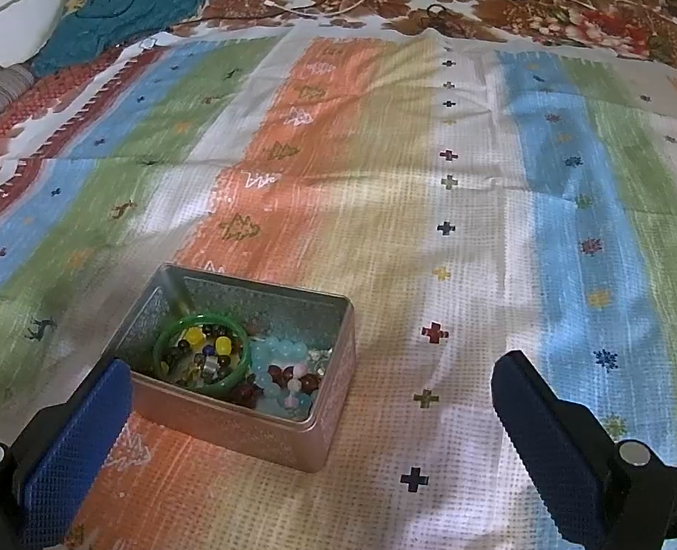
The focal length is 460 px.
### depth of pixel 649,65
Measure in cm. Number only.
63.8

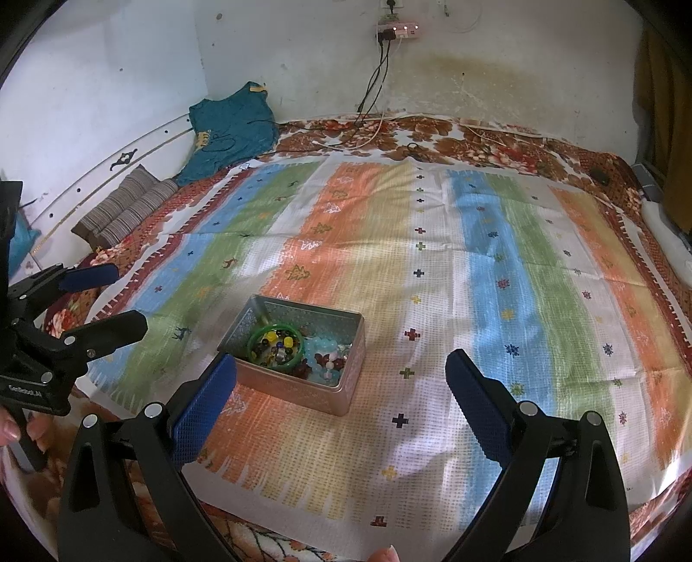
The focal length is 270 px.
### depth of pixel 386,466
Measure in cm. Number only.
20.9

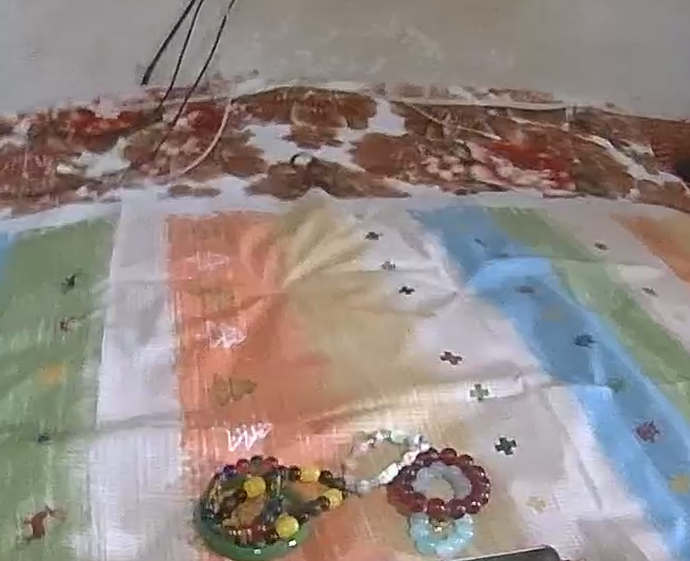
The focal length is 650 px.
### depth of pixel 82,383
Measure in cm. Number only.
48.0

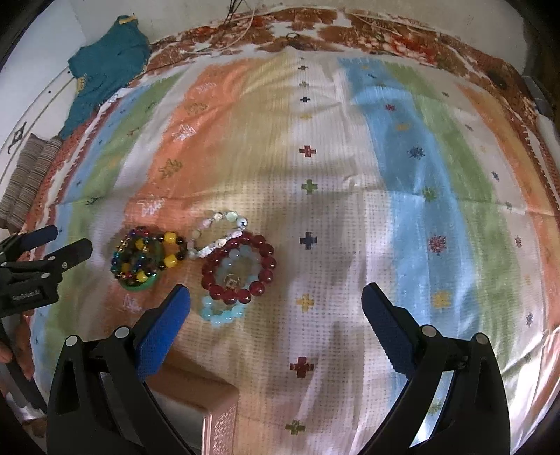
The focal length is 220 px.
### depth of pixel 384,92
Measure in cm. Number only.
29.1

